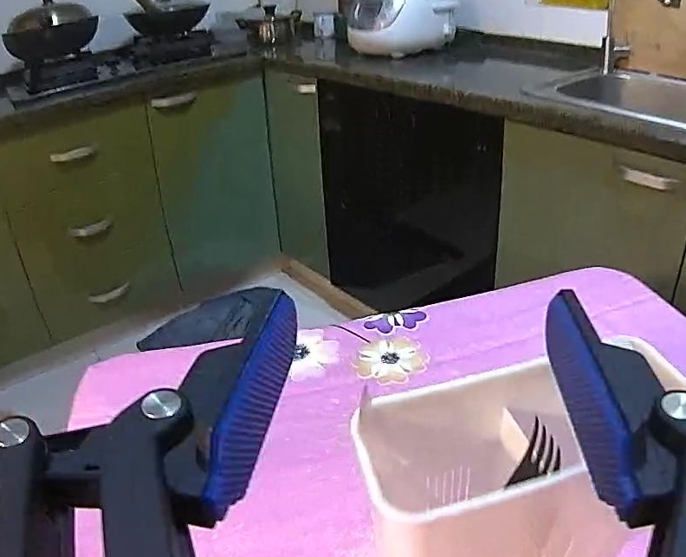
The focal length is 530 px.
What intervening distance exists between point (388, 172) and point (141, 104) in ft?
2.346

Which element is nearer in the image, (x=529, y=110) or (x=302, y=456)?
(x=302, y=456)

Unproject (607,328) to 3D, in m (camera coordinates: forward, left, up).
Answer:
(0.474, -0.253, -0.057)

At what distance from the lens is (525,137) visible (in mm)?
938

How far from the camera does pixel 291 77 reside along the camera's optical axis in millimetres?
1465

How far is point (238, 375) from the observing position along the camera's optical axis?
9.4 centimetres

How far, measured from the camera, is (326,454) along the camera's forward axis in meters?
0.389

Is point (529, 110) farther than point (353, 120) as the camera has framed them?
No

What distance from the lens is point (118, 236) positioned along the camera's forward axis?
1.479 m

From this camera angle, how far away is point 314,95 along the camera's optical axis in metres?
1.405

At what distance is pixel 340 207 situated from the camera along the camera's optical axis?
1519mm

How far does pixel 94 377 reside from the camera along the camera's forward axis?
46.6 centimetres

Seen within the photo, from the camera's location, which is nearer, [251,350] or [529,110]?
[251,350]

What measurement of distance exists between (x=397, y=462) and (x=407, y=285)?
47.67 inches

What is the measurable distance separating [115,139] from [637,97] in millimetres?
1314

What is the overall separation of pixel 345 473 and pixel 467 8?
1568 millimetres

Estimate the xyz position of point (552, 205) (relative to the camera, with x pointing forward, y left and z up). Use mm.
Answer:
(958, -398, 132)
